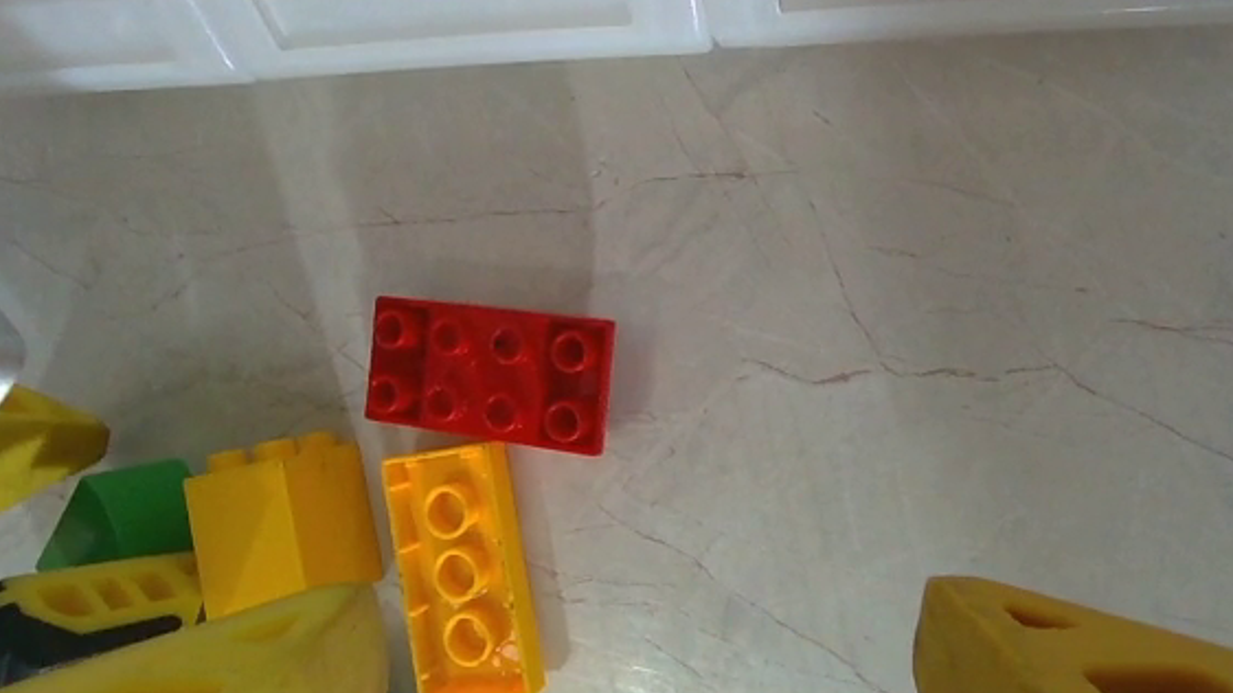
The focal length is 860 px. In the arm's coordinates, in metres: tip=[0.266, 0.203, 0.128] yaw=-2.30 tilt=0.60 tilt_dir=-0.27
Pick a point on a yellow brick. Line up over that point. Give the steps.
Yellow brick: pixel (281, 509)
Going straight down, the gripper lands at: (787, 484)
Offset right in the image ≈ -0.119 m
Offset up in the image ≈ -0.007 m
Image right, in the arm's axes = (cos(yaw), sin(yaw)) = (cos(-2.30), sin(-2.30)) = (-0.666, -0.746)
Image up, in the arm's axes = (-sin(yaw), cos(yaw)) = (0.746, -0.666)
Move = offset right × image right + offset up × image up = -0.119 × (-0.666, -0.746) + (-0.007) × (0.746, -0.666) = (0.074, 0.093) m
Goal = tip + move = (0.266, 0.203) + (0.074, 0.093) = (0.340, 0.296) m
Distance to move = √(0.074² + 0.093²) = 0.119 m
Lined up before the move (within 0.02 m)? 0.119 ≥ 0.02, so no
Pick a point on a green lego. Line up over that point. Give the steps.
Green lego: pixel (126, 514)
Going straight down, the gripper lands at: (787, 484)
Offset right in the image ≈ -0.173 m
Offset up in the image ≈ -0.011 m
Image right, in the arm's axes = (cos(yaw), sin(yaw)) = (cos(-2.30), sin(-2.30)) = (-0.666, -0.746)
Image up, in the arm's axes = (-sin(yaw), cos(yaw)) = (0.746, -0.666)
Move = offset right × image right + offset up × image up = -0.173 × (-0.666, -0.746) + (-0.011) × (0.746, -0.666) = (0.107, 0.136) m
Goal = tip + move = (0.266, 0.203) + (0.107, 0.136) = (0.373, 0.339) m
Distance to move = √(0.107² + 0.136²) = 0.173 m
Lined up before the move (within 0.02 m)? 0.173 ≥ 0.02, so no
